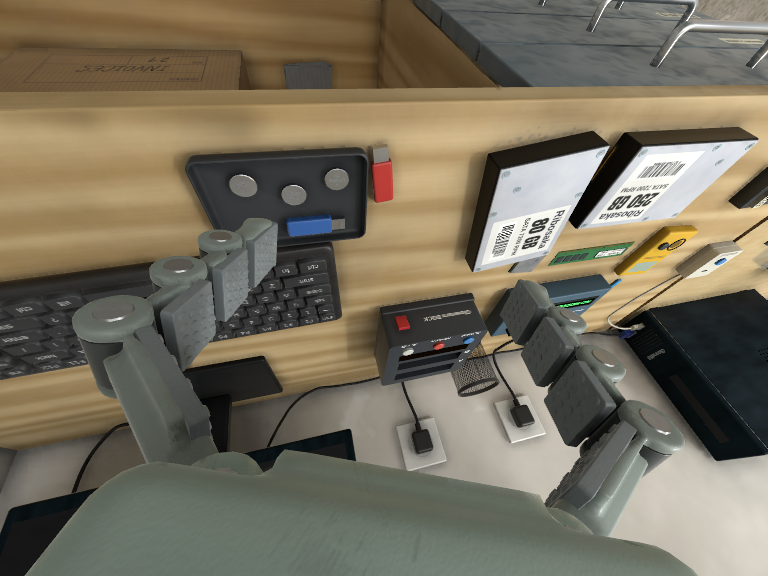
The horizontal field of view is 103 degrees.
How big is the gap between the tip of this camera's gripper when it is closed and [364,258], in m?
0.201

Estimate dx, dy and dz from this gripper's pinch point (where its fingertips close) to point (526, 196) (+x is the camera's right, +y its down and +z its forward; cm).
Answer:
(12.9, -7.8, 13.9)

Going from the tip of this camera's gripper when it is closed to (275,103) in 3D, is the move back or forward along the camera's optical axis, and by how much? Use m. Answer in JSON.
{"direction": "forward", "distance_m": 0.053}

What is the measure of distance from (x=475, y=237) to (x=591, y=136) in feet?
0.437

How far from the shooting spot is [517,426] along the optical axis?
2.089 feet

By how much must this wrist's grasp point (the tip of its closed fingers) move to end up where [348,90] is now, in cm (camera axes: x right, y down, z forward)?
(-3.2, -13.6, 7.3)

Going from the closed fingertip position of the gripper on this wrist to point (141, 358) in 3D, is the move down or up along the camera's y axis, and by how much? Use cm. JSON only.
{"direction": "down", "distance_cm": 2.4}

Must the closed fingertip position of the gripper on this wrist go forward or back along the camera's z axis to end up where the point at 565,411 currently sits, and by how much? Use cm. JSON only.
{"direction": "back", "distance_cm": 4.8}

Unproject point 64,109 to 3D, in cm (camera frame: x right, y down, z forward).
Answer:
(-18.7, -10.4, 17.8)

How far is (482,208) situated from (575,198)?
0.095m

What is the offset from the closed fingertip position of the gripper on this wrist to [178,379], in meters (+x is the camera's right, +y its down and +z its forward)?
(-0.049, 0.027, -0.086)

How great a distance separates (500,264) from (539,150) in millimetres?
143

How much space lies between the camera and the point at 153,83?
0.508m

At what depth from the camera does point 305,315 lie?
1.210 feet

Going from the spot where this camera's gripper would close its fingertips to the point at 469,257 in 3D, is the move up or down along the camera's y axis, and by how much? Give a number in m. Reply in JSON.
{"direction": "up", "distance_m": 0.029}

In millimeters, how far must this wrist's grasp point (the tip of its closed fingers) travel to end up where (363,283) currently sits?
238

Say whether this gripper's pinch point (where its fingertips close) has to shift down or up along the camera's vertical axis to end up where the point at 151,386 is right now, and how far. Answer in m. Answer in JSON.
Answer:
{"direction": "down", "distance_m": 0.028}

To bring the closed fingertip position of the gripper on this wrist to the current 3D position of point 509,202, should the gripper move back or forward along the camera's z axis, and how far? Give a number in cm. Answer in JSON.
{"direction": "forward", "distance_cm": 14.0}

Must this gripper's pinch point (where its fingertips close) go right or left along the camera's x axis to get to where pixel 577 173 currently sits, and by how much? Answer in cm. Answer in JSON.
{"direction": "right", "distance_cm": 17.2}

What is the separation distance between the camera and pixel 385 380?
50.8cm
